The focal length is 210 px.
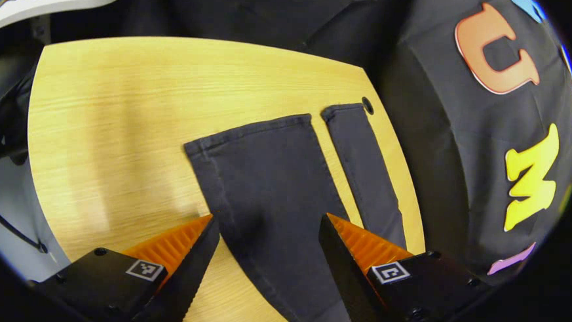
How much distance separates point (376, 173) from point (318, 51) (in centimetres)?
58.0

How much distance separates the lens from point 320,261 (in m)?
0.232

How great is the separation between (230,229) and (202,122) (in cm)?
11.8

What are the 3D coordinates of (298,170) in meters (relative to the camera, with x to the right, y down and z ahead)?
(0.015, 0.014, 0.249)

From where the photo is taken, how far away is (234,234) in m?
0.174

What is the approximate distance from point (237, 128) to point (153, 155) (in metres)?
0.091

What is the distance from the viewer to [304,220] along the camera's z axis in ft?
0.768

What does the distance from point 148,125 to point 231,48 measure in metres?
0.176

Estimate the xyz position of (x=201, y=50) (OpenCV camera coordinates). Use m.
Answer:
(-0.103, -0.151, 0.207)

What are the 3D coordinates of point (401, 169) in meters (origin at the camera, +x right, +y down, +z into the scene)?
(0.331, 0.036, 0.538)

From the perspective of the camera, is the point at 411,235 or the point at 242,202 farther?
the point at 411,235

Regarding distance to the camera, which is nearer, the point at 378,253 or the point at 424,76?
the point at 378,253

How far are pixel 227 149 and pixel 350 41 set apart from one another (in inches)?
26.55

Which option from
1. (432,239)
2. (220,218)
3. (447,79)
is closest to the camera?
(220,218)

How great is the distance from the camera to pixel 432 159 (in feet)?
1.769

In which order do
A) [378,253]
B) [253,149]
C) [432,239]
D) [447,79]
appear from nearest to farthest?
1. [378,253]
2. [253,149]
3. [447,79]
4. [432,239]

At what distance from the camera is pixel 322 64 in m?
0.403

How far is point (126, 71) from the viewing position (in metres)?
0.137

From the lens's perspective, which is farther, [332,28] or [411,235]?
[332,28]

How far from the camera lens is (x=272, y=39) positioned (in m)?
0.635

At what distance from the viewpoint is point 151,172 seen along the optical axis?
5.61 inches

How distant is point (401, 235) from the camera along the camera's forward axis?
0.418 metres

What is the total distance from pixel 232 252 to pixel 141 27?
724 millimetres
